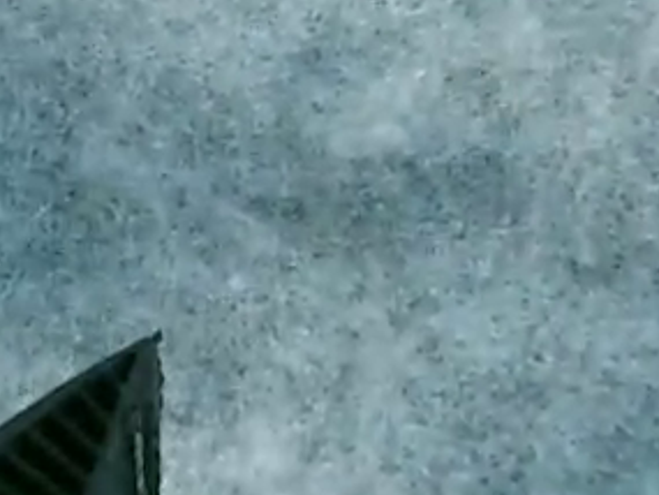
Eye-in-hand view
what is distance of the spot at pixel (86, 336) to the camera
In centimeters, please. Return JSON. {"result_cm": 19.3}
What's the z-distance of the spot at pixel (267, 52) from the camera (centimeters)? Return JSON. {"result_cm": 20.0}
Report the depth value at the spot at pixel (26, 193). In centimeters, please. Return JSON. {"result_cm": 20.2}
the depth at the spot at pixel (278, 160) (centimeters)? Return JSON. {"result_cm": 19.4}
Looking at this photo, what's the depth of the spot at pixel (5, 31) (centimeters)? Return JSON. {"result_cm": 21.0}
